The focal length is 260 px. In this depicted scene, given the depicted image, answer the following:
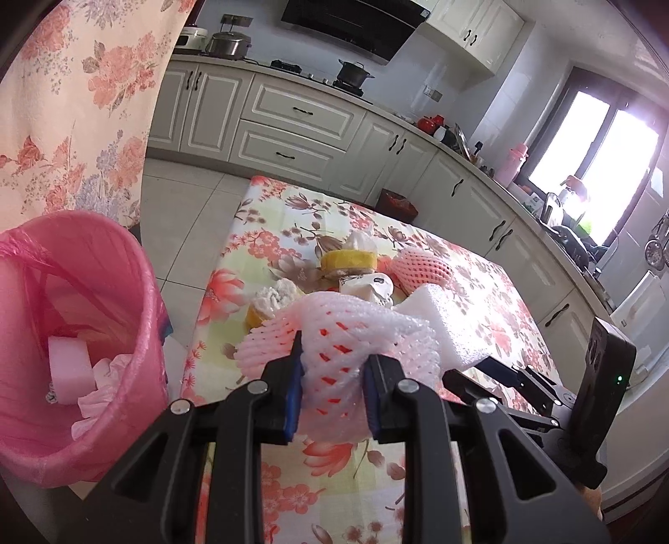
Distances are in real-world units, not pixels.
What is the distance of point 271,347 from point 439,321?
0.140m

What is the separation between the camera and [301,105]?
4.320 ft

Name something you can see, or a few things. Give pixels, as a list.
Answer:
- pink foam fruit net [346, 334]
- white foam block [69, 368]
- pink-bagged round waste bin [79, 334]

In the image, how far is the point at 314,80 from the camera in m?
1.223

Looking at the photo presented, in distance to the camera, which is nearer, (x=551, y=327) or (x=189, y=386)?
(x=189, y=386)

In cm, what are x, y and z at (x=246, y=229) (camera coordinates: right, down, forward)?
(-12.3, -6.6, 35.0)

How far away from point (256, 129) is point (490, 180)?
4.583 feet

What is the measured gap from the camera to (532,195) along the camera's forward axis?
52.11 inches

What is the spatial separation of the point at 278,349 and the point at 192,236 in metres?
1.193

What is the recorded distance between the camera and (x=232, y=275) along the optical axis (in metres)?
0.286

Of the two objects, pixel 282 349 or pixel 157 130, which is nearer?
pixel 282 349

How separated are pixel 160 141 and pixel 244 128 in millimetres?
630

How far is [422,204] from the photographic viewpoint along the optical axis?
1.670 meters

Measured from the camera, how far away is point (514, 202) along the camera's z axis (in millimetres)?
937

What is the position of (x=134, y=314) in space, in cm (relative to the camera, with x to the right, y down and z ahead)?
(-23.2, 4.6, 23.4)

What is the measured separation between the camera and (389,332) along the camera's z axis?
10.8cm

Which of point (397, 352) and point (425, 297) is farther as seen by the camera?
point (425, 297)

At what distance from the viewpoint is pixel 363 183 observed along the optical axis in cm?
173.9
